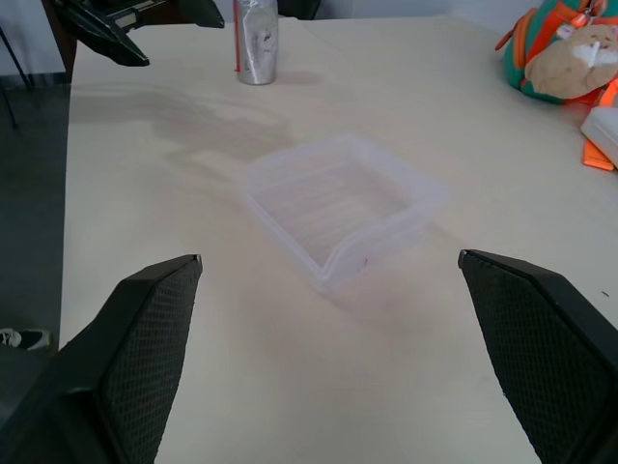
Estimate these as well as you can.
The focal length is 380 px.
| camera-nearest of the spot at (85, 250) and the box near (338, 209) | spot at (85, 250) |
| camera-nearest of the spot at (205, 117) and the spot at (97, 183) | spot at (97, 183) |
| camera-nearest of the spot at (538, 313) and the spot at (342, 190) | spot at (538, 313) |
